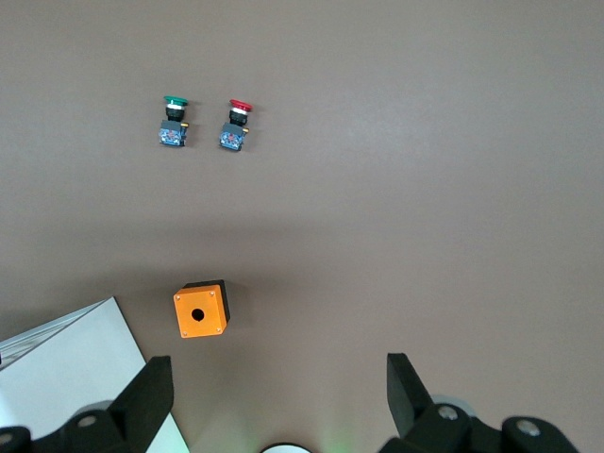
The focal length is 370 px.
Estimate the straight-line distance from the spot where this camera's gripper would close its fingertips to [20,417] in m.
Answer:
0.44

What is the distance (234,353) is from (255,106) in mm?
455

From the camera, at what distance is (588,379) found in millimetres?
681

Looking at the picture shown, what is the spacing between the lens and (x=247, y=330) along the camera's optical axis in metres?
0.69

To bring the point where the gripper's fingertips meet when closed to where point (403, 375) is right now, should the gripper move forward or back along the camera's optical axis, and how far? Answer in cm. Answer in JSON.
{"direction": "back", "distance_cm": 3.5}

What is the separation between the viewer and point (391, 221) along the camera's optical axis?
25.33 inches

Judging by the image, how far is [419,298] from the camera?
66.6 cm

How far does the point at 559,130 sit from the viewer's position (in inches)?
23.96

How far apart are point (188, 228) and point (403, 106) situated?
0.43 meters

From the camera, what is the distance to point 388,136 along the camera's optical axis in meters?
0.62

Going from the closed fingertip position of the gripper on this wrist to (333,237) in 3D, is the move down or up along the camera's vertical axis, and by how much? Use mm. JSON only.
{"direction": "up", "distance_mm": 43}

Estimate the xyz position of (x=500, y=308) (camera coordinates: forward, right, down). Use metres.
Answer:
(0.664, 0.359, 0.147)

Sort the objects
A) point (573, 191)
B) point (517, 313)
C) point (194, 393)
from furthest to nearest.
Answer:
point (194, 393)
point (517, 313)
point (573, 191)

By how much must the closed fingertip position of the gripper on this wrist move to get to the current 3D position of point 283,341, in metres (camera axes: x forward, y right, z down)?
(0.524, -0.028, 0.154)

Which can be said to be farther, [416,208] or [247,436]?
[247,436]

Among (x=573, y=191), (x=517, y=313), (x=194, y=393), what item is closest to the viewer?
(x=573, y=191)

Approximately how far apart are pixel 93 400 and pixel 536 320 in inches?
29.71

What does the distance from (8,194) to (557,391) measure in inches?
42.64

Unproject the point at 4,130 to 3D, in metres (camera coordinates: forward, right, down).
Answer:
(0.636, -0.527, -0.171)

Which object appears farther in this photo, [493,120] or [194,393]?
[194,393]

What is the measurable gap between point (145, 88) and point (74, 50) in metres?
0.13

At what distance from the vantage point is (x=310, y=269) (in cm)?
66.3

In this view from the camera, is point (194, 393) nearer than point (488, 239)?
No

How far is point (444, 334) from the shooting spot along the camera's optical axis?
676 mm

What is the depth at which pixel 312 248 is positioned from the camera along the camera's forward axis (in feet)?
2.15

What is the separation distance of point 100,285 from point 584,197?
0.88m

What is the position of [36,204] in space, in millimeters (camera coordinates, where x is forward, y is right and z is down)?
(657, -487, -43)
